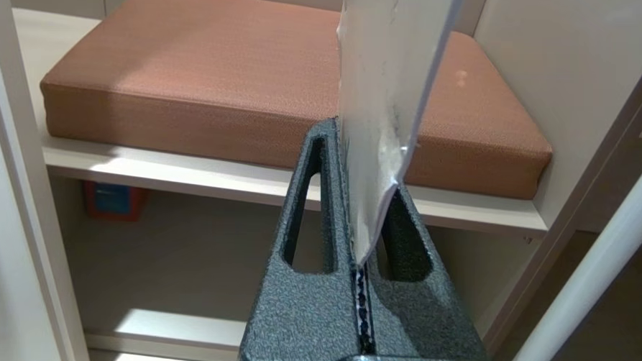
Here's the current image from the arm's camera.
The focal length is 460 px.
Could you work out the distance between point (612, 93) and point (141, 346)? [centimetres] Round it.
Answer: approx. 80 centimetres
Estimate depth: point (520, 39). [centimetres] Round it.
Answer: approx. 77 centimetres
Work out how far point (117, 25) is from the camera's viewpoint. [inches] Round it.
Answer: approx. 27 inches
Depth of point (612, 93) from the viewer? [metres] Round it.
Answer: approx. 0.54 metres
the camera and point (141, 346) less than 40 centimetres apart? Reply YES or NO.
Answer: NO
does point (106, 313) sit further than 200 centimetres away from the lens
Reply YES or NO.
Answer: NO
